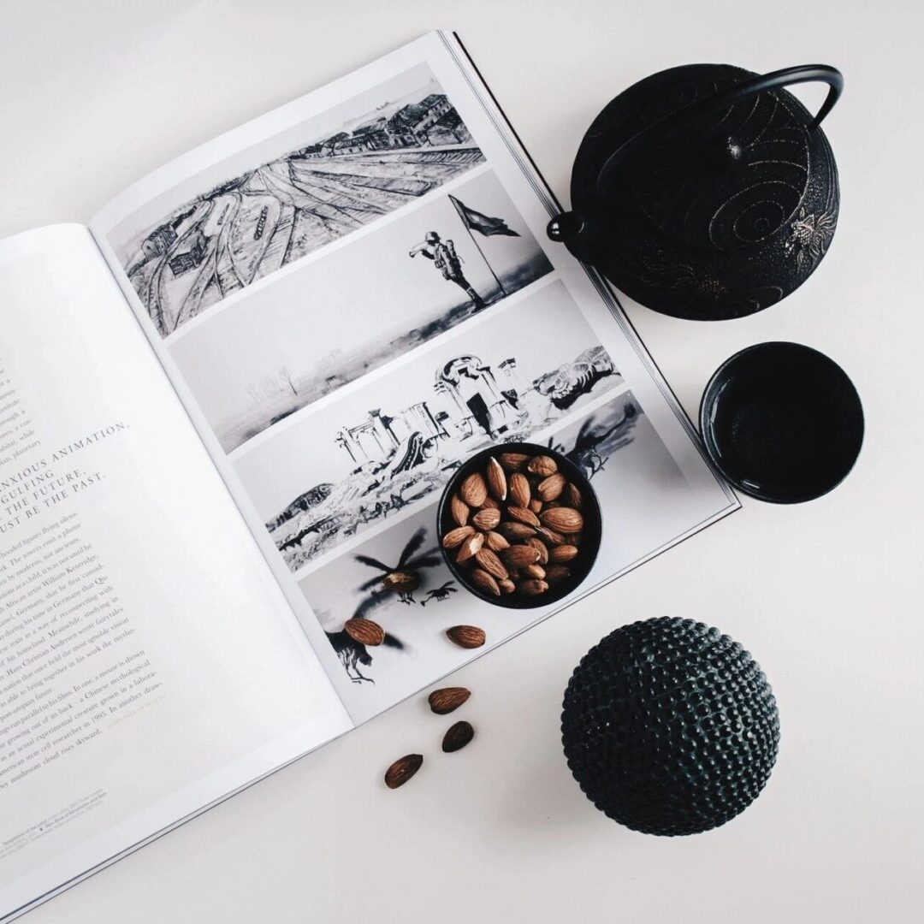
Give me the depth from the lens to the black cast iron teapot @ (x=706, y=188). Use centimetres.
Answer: 59.0 centimetres
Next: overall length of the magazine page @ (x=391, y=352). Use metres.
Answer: 0.290 metres
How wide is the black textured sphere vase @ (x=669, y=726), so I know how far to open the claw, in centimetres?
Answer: 10.0 centimetres
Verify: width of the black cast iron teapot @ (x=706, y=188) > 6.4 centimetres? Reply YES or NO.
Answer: YES
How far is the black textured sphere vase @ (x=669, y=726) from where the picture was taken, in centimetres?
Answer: 58.3 centimetres
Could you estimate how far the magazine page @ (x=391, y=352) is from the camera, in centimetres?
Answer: 66.8 centimetres
